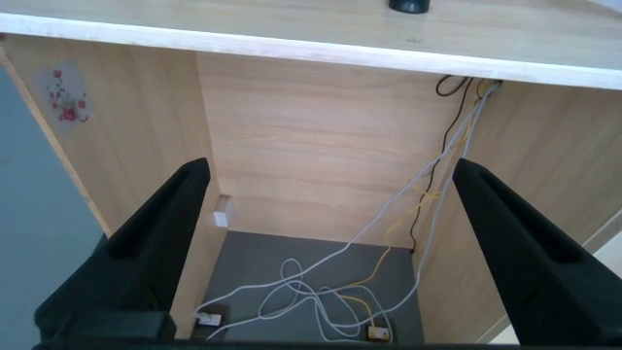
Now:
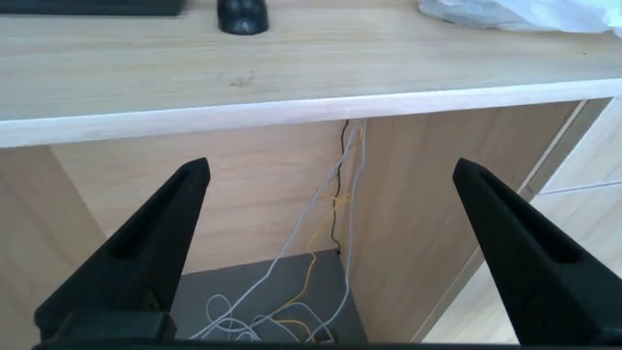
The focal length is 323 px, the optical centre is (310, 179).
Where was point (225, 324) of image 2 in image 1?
[295, 285]
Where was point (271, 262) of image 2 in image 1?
[345, 244]
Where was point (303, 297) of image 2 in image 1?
[369, 282]
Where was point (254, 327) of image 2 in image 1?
[319, 295]
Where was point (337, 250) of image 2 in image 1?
[411, 249]
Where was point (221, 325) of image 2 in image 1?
[290, 284]
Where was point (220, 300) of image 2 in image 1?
[293, 264]
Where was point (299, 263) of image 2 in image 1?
[371, 252]
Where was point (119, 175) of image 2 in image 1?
[244, 131]
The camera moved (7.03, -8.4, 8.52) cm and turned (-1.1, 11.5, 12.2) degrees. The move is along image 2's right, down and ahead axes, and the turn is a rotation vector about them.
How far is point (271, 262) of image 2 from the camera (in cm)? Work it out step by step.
Match in image 1: (345, 244)
Lens distortion: small
Without the rotation = (345, 244) rotated by (1.1, -11.5, -12.2) degrees = (293, 235)
Shift in y = 235 − 262 = -27 px
Pixels from centre = 235 − 179 = 56 px
Depth = (focal length × move down − pixels from centre × move ahead) / shift = (323 × (-8.4) − 56 × 8.52) / (-27) = (-2713.2 − 477.12) / (-27) = -3190.32 / (-27) = 118.2 cm
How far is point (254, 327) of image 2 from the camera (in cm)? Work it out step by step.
Match in image 1: (319, 295)
Lens distortion: small
Without the rotation = (319, 295) rotated by (1.1, -11.5, -12.2) degrees = (278, 291)
Shift in y = 291 − 327 = -36 px
Pixels from centre = 291 − 179 = 112 px
Depth = (focal length × move down − pixels from centre × move ahead) / shift = (323 × (-8.4) − 112 × 8.52) / (-36) = (-2713.2 − 954.24) / (-36) = -3667.44 / (-36) = 101.9 cm
